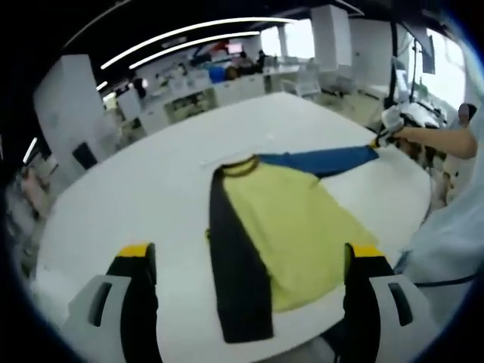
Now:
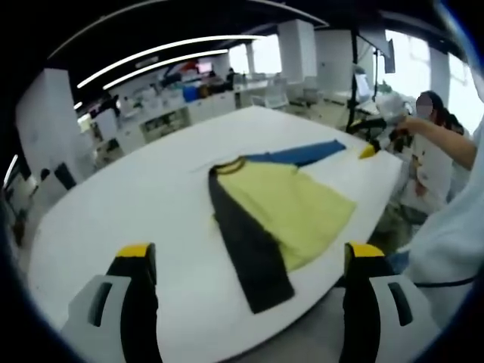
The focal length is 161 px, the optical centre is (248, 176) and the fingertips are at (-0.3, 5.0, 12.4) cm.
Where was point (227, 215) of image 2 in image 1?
[221, 232]
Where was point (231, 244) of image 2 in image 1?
[218, 267]
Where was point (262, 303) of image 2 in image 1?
[238, 335]
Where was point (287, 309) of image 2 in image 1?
[263, 348]
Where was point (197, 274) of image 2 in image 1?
[181, 289]
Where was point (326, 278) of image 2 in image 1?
[312, 327]
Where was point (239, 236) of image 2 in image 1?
[229, 257]
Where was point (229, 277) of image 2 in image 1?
[209, 302]
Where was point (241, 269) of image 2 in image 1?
[222, 297]
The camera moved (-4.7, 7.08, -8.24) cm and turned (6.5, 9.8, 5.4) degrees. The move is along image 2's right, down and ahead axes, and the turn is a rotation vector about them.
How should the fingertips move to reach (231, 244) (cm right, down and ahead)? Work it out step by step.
In image 1: (218, 267)
Lens distortion: too large to triangulate
Estimated depth: about 31.7 cm
Right of the camera: about -3.5 cm
Down from the camera: about 14.3 cm
Offset = (right, down, depth) - fingertips = (-3.5, 14.3, 31.7) - (-0.3, 5.0, 12.4) = (-3.2, 9.3, 19.3) cm
Between the fingers? no
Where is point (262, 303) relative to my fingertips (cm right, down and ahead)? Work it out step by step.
In image 1: (238, 335)
Lens distortion: too large to triangulate
Estimated depth: about 22.4 cm
Right of the camera: about 2.6 cm
Down from the camera: about 23.0 cm
Offset = (right, down, depth) - fingertips = (2.6, 23.0, 22.4) - (-0.3, 5.0, 12.4) = (2.9, 18.0, 10.0) cm
Between the fingers? no
